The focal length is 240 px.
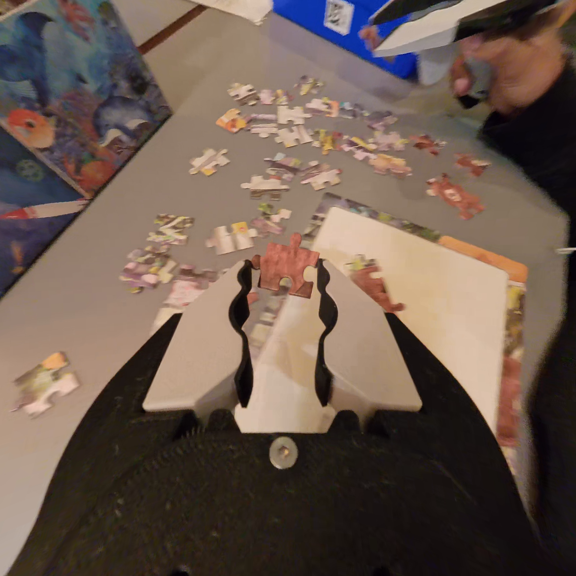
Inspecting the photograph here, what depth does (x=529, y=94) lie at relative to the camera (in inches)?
9.43

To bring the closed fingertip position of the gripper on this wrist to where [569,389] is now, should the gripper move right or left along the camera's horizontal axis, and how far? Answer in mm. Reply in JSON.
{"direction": "right", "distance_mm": 219}

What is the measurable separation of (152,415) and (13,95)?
0.27 meters

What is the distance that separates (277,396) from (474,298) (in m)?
0.20

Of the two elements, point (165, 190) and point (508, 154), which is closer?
point (165, 190)

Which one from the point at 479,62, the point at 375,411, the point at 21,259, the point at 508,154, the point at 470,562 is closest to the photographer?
the point at 470,562

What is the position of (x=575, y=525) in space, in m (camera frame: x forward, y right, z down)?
(0.151, 0.180, 0.148)

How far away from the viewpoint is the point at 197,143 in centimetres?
28.2

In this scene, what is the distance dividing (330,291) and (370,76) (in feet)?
1.33

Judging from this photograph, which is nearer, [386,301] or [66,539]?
[66,539]

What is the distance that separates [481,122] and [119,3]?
0.58 meters

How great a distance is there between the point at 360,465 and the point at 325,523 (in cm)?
1.2

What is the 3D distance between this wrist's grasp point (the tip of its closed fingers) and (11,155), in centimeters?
23.4

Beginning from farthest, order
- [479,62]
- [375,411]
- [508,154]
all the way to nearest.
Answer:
[508,154] → [479,62] → [375,411]

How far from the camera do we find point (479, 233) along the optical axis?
0.835ft

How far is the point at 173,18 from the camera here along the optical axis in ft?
1.25

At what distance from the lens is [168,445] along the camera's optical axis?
54mm

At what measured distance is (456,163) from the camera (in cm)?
29.2

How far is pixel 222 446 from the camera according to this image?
0.168ft

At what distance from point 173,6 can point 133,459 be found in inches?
24.48

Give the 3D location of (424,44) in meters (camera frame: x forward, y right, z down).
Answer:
(0.219, 0.124, -0.220)

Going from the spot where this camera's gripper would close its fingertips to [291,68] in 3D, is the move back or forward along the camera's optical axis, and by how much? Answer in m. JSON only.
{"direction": "forward", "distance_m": 0.195}

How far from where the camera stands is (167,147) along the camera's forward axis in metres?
0.28

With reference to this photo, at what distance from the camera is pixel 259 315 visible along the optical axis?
0.684ft

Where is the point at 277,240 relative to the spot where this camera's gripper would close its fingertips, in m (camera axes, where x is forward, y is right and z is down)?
(0.086, -0.011, -0.033)

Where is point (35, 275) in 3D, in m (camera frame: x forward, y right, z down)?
(0.210, -0.220, -0.011)
